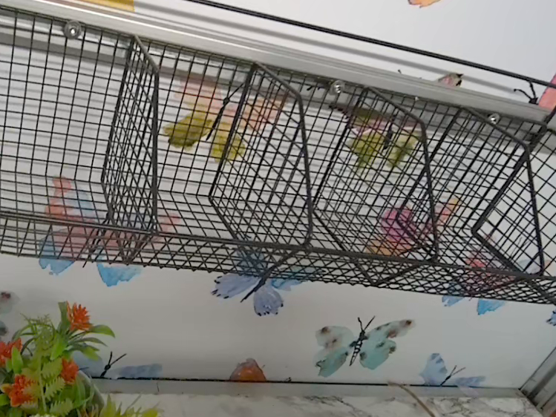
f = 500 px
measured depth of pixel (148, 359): 62 centimeters
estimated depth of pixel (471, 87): 60 centimeters
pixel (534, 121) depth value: 61 centimeters
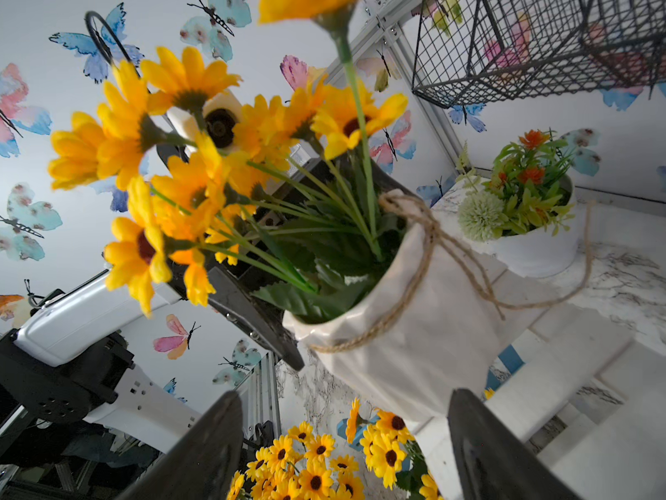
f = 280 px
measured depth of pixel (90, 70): 54 centimeters
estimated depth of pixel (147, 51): 55 centimeters
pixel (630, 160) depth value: 40 centimeters
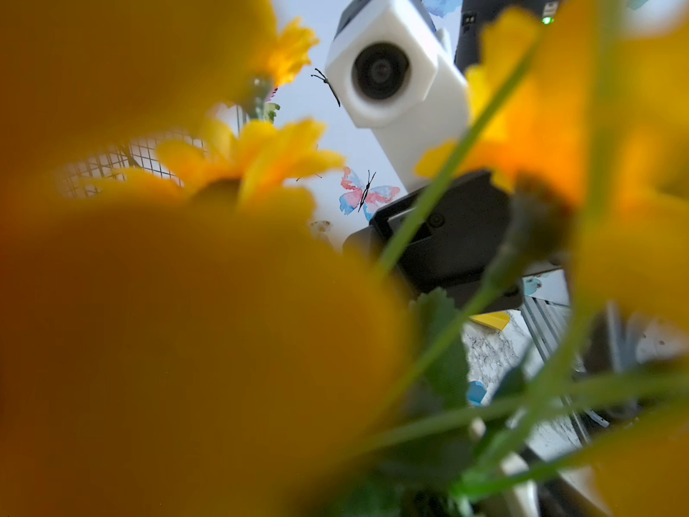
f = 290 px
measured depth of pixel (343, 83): 9 centimeters
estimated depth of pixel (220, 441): 6 centimeters
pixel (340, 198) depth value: 77 centimeters
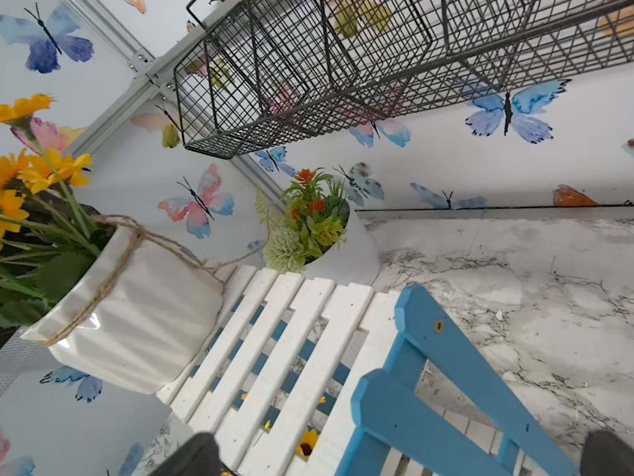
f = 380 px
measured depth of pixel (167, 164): 87 centimeters
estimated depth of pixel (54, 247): 26 centimeters
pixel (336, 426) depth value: 16 centimeters
